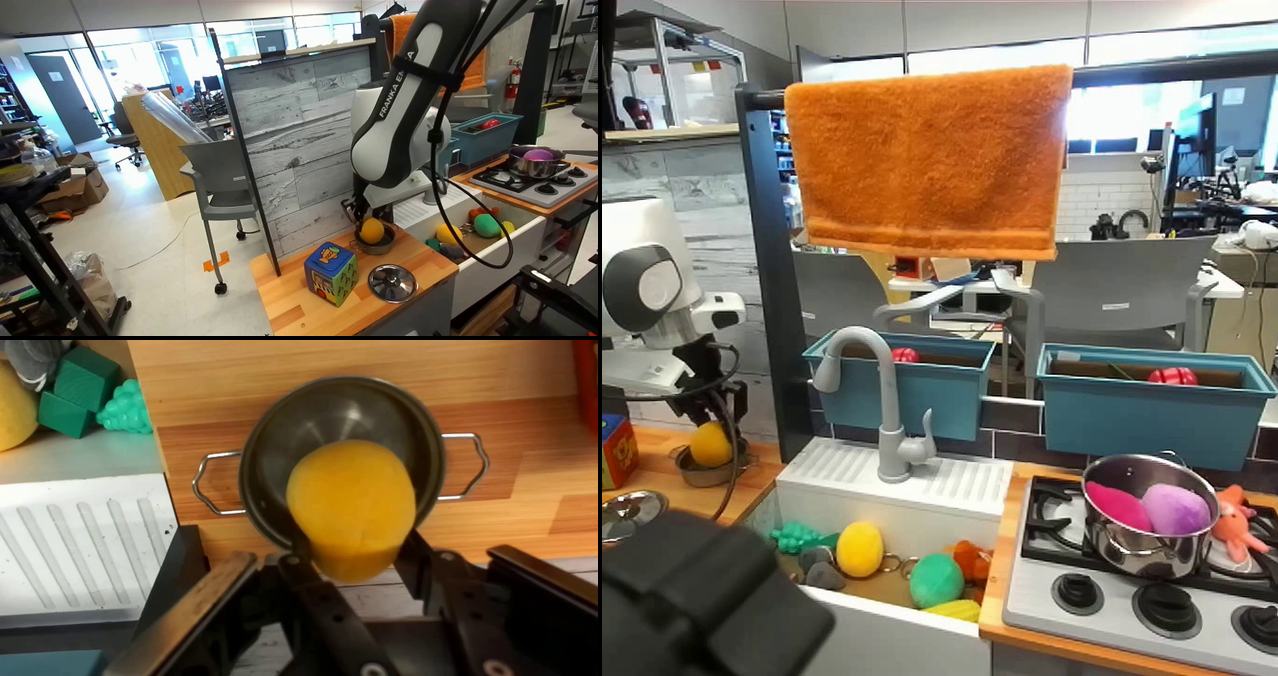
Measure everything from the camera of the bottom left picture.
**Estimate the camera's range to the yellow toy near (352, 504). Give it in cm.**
The camera is 14.2 cm from the yellow toy near (352, 504).

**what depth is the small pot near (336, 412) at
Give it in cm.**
Looks like 17.5 cm.

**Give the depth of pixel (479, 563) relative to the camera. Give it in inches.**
Depth: 9.1 in.

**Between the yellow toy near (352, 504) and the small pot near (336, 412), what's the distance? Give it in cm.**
Straight line: 5.8 cm.

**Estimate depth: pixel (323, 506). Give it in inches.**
Pixel (323, 506) sits about 5.7 in away.

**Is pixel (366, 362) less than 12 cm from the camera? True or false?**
false

